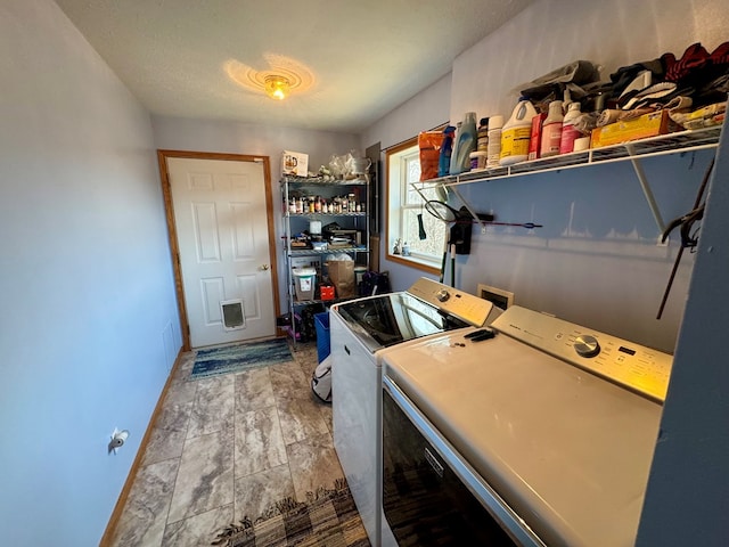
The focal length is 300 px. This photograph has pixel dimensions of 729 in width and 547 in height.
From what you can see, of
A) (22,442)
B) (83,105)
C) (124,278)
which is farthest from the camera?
(124,278)

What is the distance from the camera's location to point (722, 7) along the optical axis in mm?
809

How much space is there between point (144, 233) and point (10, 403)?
65.0 inches

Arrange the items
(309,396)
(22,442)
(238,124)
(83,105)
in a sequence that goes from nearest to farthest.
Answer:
1. (22,442)
2. (83,105)
3. (309,396)
4. (238,124)

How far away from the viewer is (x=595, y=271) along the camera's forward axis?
3.74 feet

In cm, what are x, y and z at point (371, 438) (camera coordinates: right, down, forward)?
(3, 65, 117)

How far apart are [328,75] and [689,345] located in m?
2.22

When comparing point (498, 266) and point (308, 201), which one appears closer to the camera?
point (498, 266)

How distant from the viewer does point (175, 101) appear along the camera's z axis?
239 centimetres

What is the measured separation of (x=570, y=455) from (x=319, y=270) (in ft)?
9.71

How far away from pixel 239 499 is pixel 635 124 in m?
2.18

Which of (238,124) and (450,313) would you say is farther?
(238,124)

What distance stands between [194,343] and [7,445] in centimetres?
244

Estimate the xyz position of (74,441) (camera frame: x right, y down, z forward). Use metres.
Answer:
(-1.12, 0.65, 1.15)

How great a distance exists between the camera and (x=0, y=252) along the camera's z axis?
889 mm

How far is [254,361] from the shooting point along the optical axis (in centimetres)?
288

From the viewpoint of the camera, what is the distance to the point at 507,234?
59.1 inches

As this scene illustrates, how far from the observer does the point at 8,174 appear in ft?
3.12

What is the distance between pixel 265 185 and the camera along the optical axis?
3104 millimetres

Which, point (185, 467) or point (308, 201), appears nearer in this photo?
point (185, 467)

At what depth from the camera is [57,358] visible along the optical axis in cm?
109

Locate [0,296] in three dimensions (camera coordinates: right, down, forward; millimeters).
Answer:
(-1066, 68, 871)

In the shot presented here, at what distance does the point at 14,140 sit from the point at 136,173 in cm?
132
